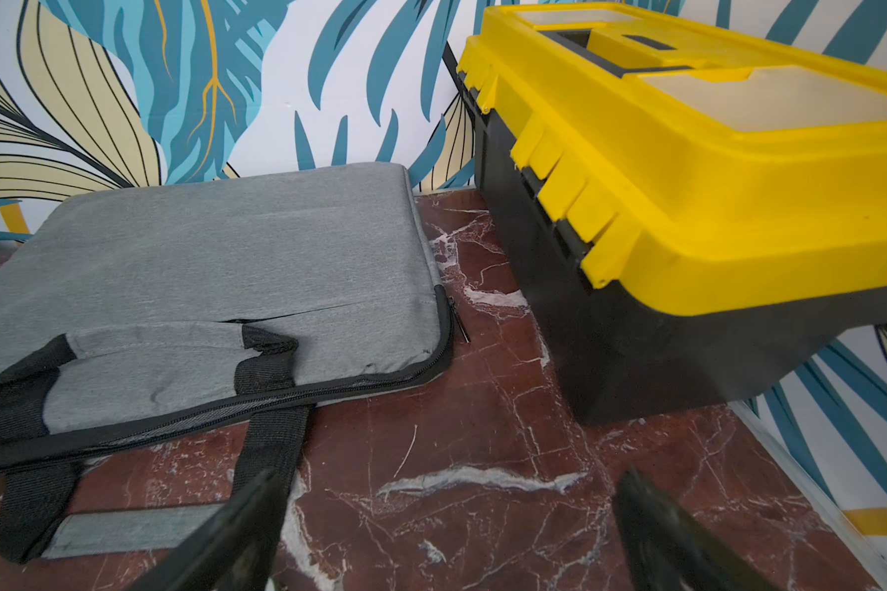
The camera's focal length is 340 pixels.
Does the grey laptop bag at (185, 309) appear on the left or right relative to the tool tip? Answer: Left
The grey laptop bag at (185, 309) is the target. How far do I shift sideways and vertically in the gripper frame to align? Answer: Left: 21.7 centimeters / down: 4.5 centimeters
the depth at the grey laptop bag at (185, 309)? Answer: About 27.4 centimeters
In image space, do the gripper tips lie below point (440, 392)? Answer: Yes
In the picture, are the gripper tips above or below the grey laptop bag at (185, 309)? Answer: Below
